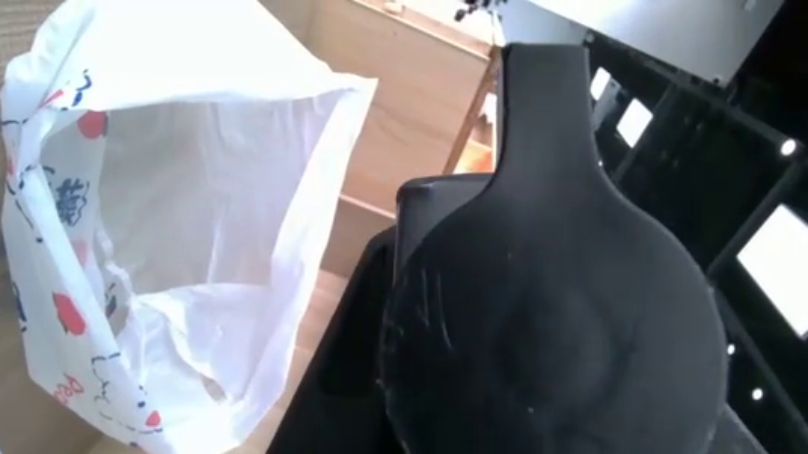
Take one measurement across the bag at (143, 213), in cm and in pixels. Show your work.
Real size ≈ 21.2 cm
Edge pixels: (8, 172), (318, 267)
Size in the image = √((318 − 8)² + (267 − 172)²) = 324 px
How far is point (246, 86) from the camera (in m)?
0.288
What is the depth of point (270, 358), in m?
0.422
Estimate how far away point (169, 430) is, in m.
0.374
